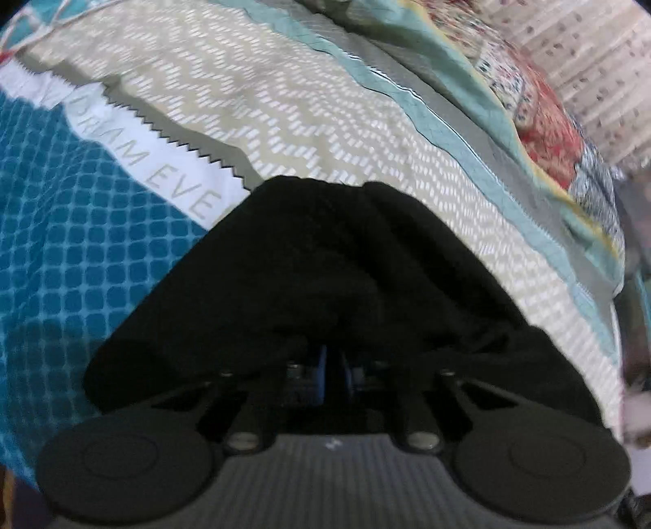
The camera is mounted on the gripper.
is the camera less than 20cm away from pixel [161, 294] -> yes
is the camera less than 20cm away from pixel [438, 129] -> no
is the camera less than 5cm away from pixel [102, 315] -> no
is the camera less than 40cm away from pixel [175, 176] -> yes
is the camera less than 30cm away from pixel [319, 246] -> yes
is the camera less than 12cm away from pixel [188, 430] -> yes
